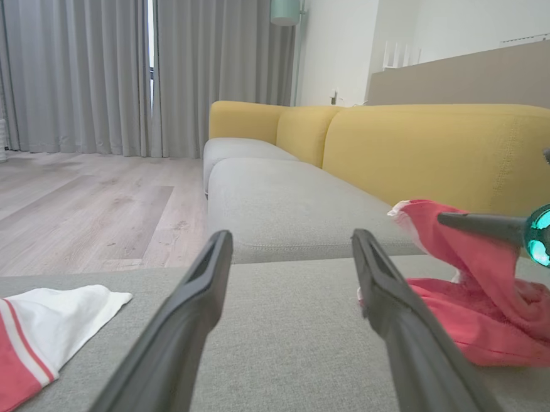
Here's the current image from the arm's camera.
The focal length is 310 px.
Where along the depth axis is the spot at column 76, row 132, counting from the camera?
Answer: 3.341 m.
What's the depth to the shorts at column 485, row 327?
Answer: 0.249 m.
How much distance separates the camera from the spot at column 399, row 370?
Answer: 0.068 m.
I'd like the distance from the camera to the spot at column 500, row 259.
Answer: 0.256 m.
